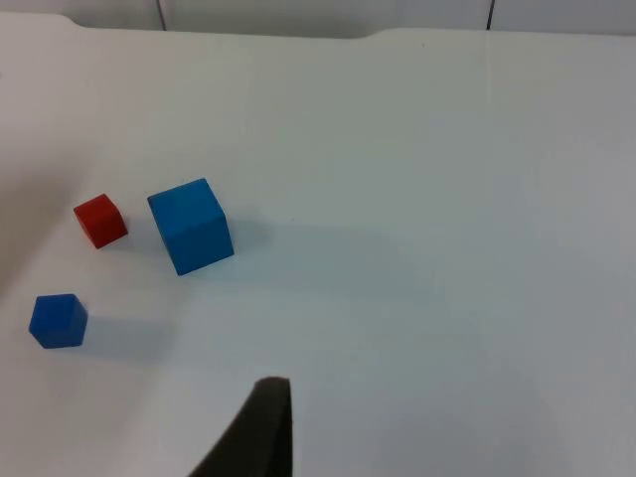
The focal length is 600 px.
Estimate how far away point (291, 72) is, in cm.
67.6
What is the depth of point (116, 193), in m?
0.559
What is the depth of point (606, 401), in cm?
41.0
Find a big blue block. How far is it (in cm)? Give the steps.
Pixel: (192, 226)
Endpoints: (177, 187), (208, 264)
Size in pixels = sqrt((208 - 177)^2 + (264 - 187)^2) = 83 px
Physical size: about 6.6 cm
Distance = focal length * physical size / size in pixels = 600 * 6.6 / 83 = 47.7 cm
